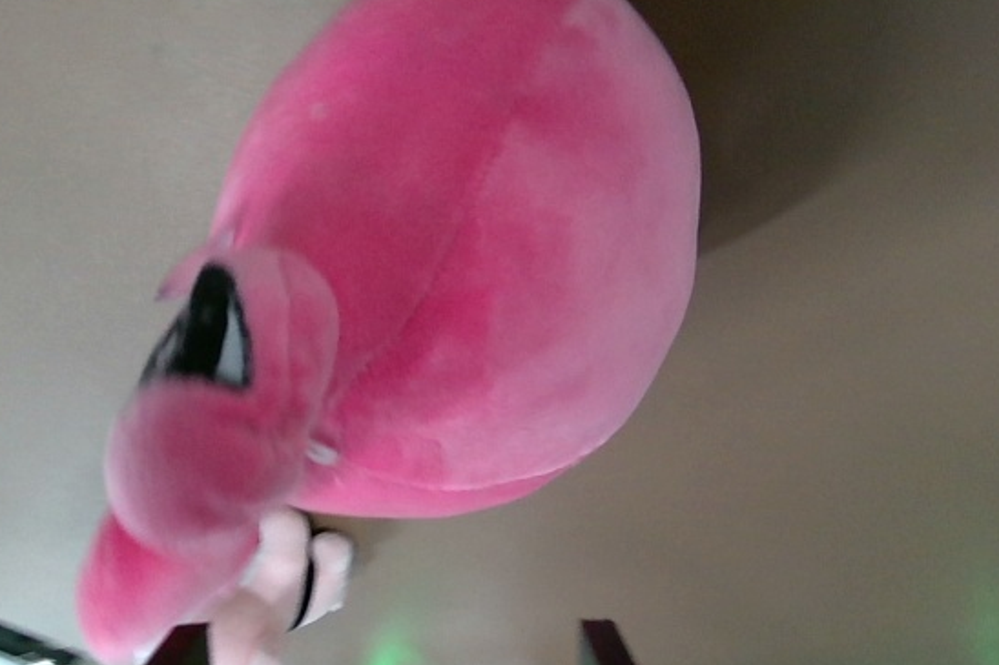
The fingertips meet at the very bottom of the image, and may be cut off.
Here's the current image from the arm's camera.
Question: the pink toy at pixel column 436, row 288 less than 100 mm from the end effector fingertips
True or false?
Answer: true

